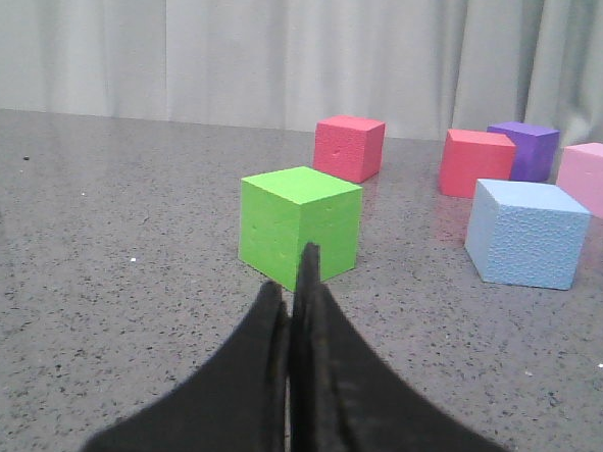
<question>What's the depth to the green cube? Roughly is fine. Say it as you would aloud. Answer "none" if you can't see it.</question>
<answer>three hundred six millimetres</answer>
